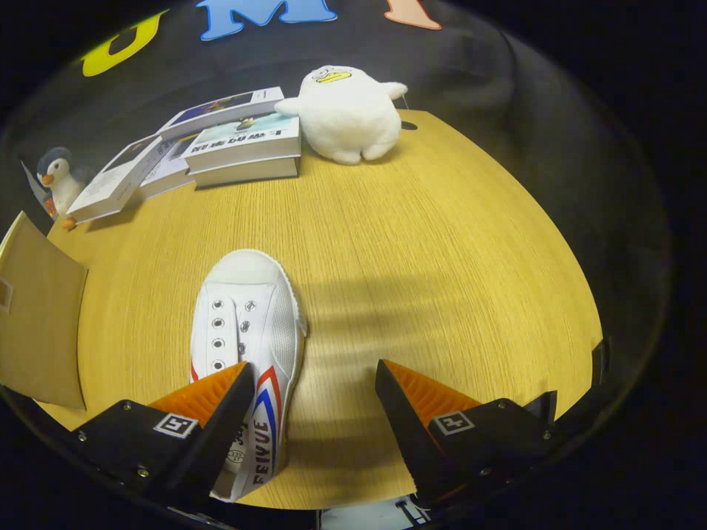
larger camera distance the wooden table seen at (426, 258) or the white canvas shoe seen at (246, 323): wooden table
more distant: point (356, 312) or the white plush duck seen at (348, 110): white plush duck seen at (348, 110)
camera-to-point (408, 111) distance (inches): 19.1
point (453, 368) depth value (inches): 7.0
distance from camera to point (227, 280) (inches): 6.6
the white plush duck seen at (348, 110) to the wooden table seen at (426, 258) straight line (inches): 9.2
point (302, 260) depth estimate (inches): 9.0
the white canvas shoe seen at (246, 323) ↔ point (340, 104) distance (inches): 12.3
